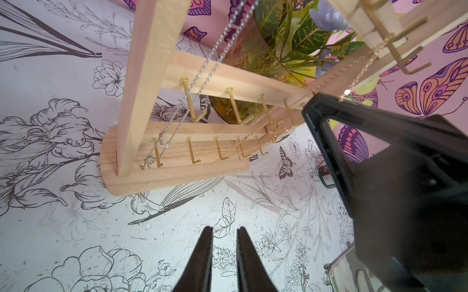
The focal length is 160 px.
Query: In pixel coordinates, is x of the gold hook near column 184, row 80 minus x of the flower near column 109, row 73 positive or negative?
Result: positive
Query: Using pixel coordinates with the origin at the top-left corner, does the flower near column 109, row 73 have a larger x value than the gold hook?
Result: no
Query: Would it be incorrect to say the flower near column 109, row 73 sits farther from the lens than the gold hook?
Result: no
